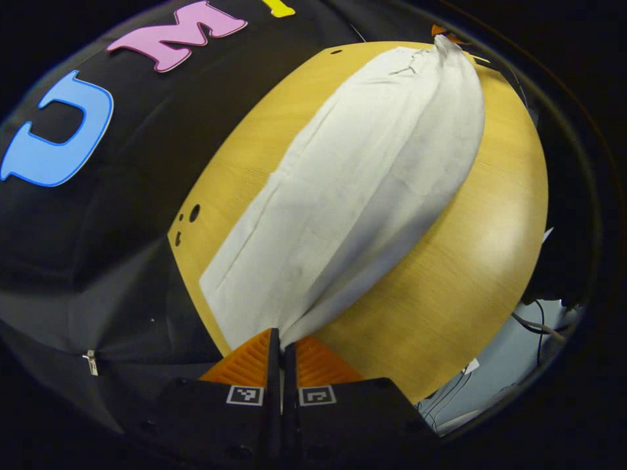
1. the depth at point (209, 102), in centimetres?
Roughly 40.9 centimetres.
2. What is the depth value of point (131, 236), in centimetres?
Roughly 43.5 centimetres.
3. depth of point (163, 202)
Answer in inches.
Roughly 19.1 inches.
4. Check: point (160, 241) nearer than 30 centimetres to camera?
No.
